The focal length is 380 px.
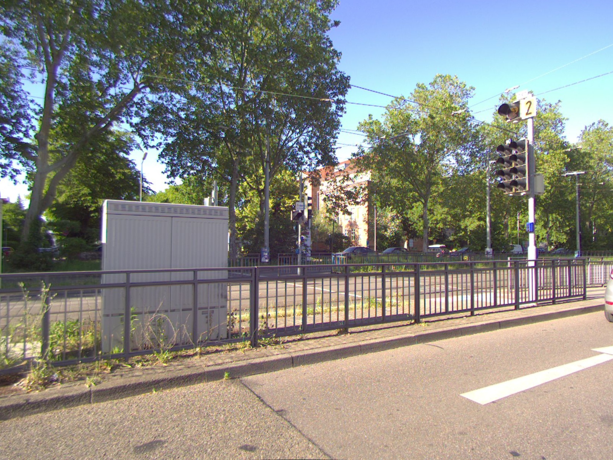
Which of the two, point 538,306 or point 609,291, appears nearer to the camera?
point 609,291

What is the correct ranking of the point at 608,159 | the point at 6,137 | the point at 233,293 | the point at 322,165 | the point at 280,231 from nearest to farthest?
the point at 233,293, the point at 6,137, the point at 280,231, the point at 322,165, the point at 608,159

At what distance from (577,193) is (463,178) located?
18.3 meters

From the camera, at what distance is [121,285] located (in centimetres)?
380

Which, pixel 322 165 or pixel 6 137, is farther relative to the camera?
pixel 322 165

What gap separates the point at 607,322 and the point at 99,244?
8.32 m

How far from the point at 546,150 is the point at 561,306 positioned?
38.8 metres

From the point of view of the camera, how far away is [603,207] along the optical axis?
60199 mm

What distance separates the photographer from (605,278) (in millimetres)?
6668

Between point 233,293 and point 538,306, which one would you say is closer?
point 538,306

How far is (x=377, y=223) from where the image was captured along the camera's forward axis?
2297 inches

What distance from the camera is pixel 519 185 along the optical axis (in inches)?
319

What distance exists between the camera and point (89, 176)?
36151 mm

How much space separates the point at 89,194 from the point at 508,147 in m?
38.9

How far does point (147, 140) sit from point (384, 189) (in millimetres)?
22583

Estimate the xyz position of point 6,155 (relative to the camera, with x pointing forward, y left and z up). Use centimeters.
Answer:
(1961, 1569, 377)

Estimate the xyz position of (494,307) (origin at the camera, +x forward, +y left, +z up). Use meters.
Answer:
(7.24, -3.59, -1.42)

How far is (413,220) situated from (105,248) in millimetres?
59831

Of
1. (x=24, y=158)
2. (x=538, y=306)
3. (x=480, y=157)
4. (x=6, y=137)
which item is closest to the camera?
(x=538, y=306)

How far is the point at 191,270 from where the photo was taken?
177 inches

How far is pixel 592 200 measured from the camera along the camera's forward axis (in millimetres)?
58000

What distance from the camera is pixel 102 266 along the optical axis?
4.05 metres

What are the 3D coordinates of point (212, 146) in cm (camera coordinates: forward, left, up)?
(2139, 536, 456)
